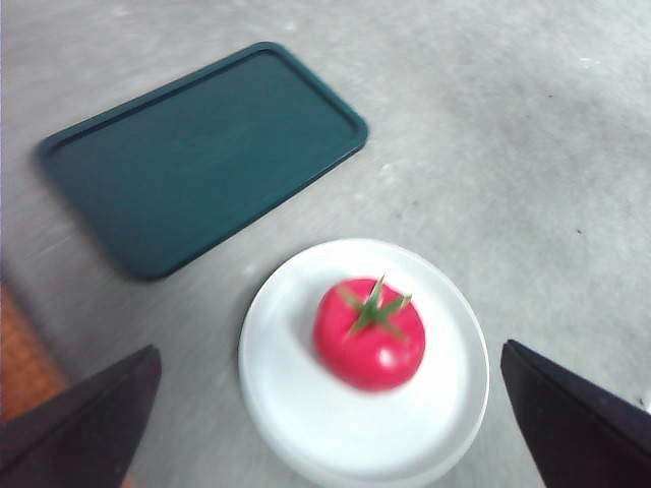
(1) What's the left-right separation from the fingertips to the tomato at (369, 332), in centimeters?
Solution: right by 2.3 centimeters
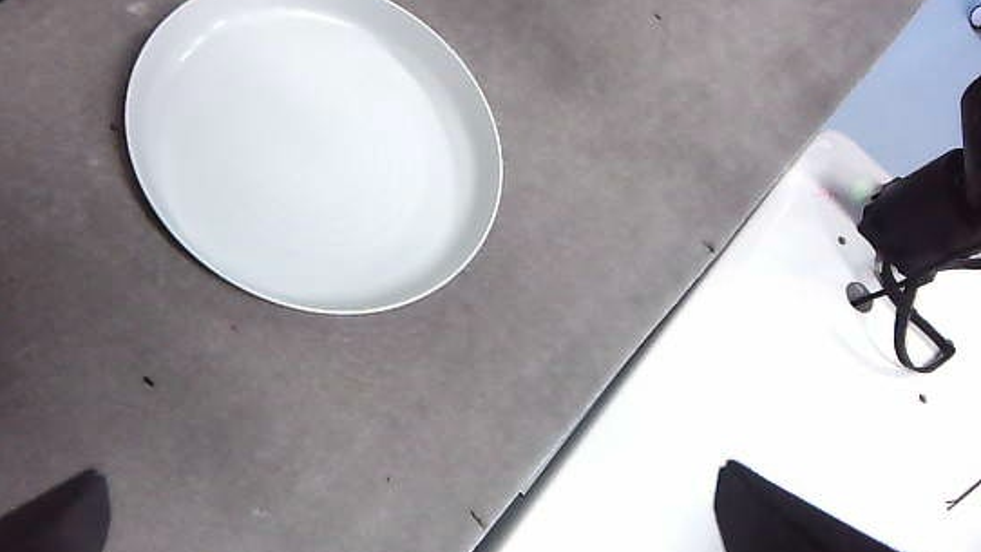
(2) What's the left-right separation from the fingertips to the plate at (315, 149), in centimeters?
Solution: left by 5.1 centimeters
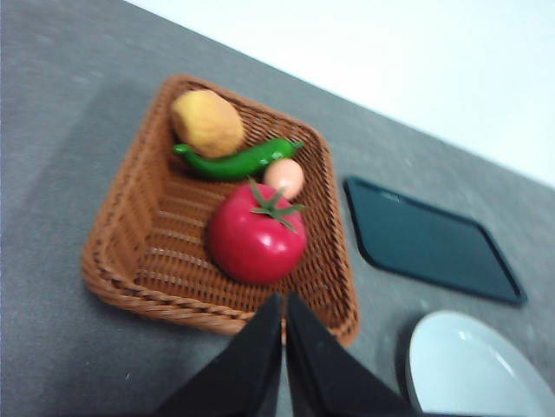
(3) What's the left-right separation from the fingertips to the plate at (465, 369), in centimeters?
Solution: right by 18.1 centimeters
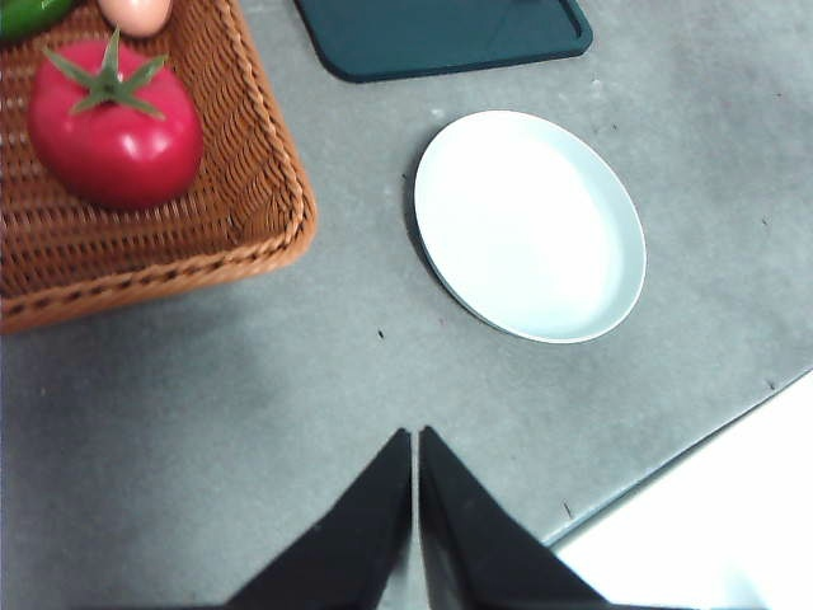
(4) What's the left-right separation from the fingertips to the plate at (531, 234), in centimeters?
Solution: right by 8.5 centimeters
